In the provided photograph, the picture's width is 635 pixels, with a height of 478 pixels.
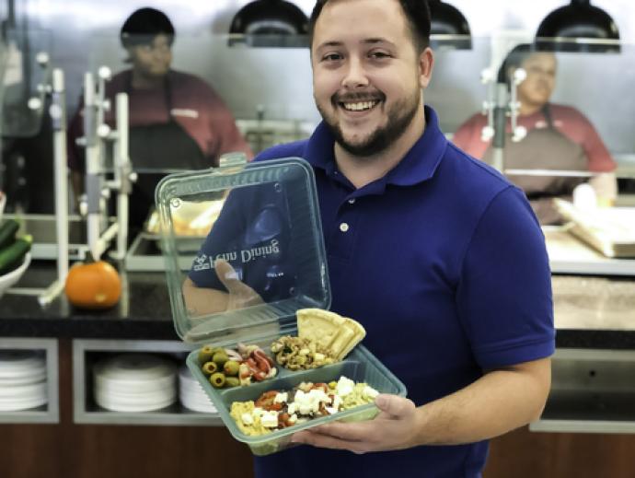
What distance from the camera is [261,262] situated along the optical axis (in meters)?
1.53

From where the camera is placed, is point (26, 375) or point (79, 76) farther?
point (79, 76)

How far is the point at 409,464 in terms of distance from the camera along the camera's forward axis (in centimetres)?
148

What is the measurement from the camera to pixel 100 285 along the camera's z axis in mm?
2293

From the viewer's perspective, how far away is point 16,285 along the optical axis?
2.57 metres

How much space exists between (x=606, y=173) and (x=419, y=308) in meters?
1.58

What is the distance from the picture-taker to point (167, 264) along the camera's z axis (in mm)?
1474

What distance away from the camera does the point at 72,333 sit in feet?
7.47

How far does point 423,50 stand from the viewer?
57.8 inches

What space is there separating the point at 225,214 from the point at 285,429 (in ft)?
1.40

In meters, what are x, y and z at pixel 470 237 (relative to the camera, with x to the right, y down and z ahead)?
(0.23, 0.00, 1.38)

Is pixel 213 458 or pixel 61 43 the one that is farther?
pixel 61 43

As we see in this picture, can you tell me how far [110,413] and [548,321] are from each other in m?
1.30

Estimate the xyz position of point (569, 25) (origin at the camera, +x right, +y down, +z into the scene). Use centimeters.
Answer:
(75, -64, 280)

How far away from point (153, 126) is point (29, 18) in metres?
1.37

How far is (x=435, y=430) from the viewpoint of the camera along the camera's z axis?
1.32 metres

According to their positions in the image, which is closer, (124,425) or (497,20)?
(124,425)

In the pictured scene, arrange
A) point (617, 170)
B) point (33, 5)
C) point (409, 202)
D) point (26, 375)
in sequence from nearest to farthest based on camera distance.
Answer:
point (409, 202), point (26, 375), point (617, 170), point (33, 5)

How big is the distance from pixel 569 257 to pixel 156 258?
1.17 m

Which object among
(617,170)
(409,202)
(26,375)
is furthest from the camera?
(617,170)

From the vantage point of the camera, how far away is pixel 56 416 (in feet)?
7.63

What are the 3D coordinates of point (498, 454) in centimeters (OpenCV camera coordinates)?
(45, 54, 234)

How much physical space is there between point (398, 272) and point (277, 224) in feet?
0.79
